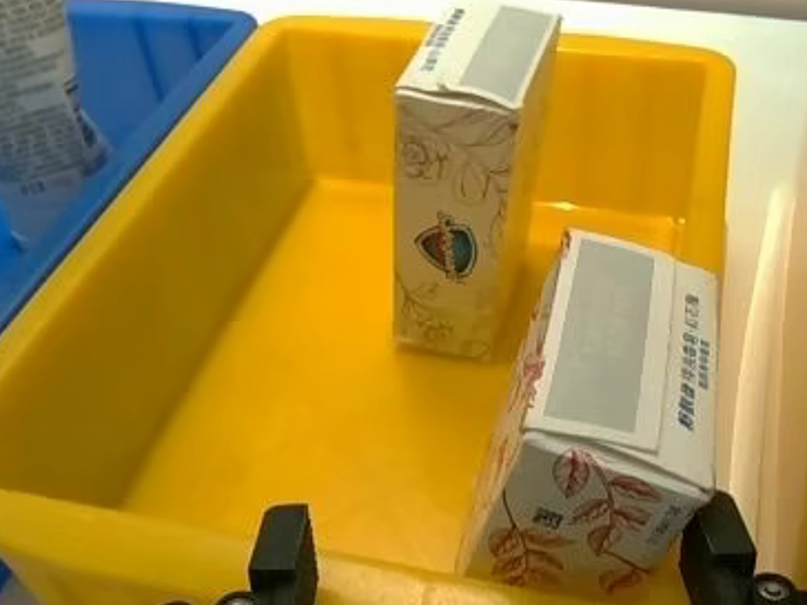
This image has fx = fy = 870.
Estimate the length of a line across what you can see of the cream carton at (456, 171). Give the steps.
Actual size ~ 10.6 cm
Edges: (425, 348), (486, 4)
Size in pixels = sqrt((486 - 425)**2 + (348 - 4)**2) = 349 px
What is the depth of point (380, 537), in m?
0.25
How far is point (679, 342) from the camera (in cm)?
16.7
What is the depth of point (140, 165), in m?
0.26
